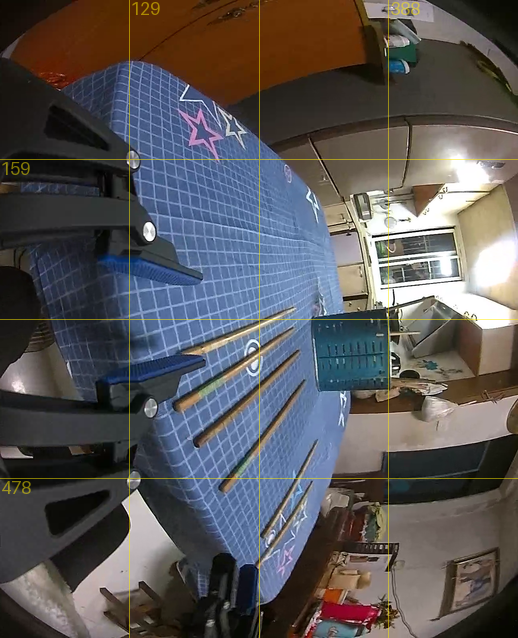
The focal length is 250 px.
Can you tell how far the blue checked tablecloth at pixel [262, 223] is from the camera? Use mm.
About 298 mm from the camera.
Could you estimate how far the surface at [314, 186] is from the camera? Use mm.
I'd say 941 mm.
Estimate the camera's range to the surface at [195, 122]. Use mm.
That's 188 mm.
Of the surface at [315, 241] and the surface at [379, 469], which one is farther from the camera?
I'd go with the surface at [379, 469].
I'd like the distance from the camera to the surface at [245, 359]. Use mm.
Approximately 225 mm.
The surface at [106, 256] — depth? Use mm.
Around 63 mm.
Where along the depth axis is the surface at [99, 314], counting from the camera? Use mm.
Depth: 129 mm.
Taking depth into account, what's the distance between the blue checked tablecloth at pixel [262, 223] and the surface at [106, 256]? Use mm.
I get 263 mm.
